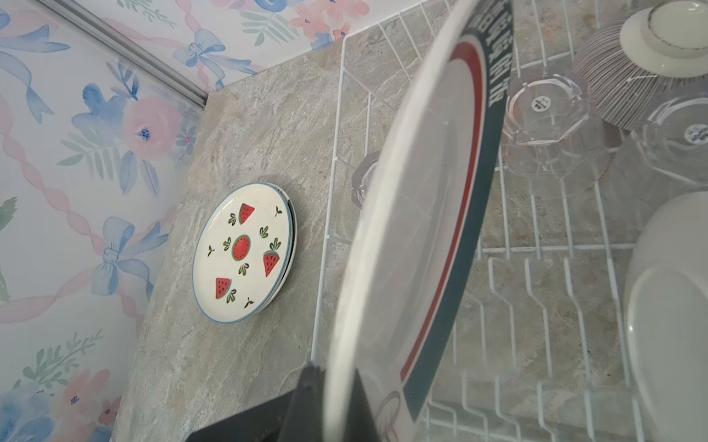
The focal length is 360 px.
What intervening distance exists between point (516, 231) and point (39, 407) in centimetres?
77.6

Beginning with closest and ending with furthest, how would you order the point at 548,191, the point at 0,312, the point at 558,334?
the point at 558,334
the point at 548,191
the point at 0,312

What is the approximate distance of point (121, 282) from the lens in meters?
0.717

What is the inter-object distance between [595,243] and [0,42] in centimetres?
89.7

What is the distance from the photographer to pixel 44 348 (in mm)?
606

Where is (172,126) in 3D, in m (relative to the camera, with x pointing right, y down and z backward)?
(-0.436, -0.214, -0.820)

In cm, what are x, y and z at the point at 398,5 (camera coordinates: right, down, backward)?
(7.1, -33.3, -56.9)

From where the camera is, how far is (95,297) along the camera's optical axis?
67.7cm

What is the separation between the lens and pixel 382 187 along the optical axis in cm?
7.4

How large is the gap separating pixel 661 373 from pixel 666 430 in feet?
0.100

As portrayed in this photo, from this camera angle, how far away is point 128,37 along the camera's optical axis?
700 millimetres

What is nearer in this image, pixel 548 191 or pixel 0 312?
pixel 548 191

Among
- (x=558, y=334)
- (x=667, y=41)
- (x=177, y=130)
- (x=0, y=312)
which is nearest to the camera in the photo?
(x=667, y=41)

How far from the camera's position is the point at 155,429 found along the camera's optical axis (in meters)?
0.591

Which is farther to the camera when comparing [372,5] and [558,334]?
[372,5]

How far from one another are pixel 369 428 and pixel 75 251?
2.533ft

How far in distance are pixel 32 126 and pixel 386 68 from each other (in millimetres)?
623

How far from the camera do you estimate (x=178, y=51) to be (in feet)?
2.379

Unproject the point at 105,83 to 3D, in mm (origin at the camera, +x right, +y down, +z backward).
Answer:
(-515, -267, -691)

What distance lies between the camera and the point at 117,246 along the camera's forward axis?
0.712m

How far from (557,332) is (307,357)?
0.280 m

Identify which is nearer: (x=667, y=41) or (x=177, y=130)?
(x=667, y=41)

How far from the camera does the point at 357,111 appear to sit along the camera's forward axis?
1.798 ft
